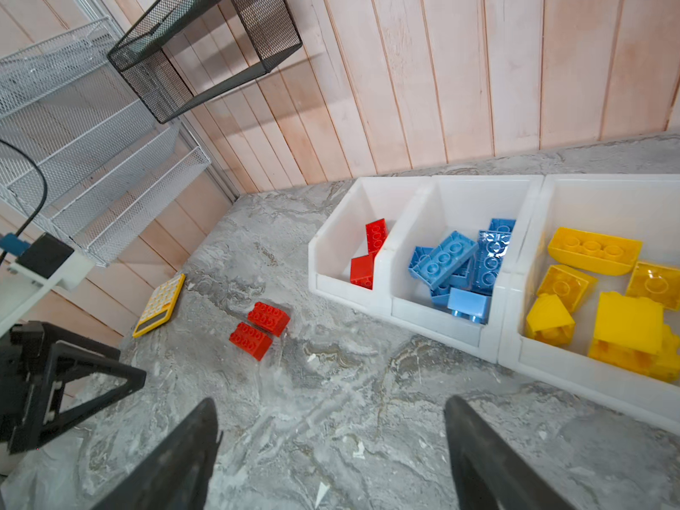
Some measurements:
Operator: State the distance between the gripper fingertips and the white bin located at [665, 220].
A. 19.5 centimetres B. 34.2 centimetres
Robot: B
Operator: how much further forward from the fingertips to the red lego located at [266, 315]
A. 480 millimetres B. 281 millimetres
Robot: B
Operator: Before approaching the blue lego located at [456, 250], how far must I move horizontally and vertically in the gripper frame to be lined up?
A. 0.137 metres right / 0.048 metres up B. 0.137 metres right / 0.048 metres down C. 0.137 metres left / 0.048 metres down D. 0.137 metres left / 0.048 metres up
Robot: B
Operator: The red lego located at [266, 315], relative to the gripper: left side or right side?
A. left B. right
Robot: A
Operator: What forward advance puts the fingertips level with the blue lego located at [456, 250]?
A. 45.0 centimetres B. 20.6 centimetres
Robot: B
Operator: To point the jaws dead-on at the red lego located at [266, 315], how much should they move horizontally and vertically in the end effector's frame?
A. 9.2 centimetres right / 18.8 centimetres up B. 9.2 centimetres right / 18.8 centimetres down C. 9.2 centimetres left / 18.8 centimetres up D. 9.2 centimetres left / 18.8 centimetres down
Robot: D
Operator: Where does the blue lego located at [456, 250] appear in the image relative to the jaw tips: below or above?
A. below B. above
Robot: B
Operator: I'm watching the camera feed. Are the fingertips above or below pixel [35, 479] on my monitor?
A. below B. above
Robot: B
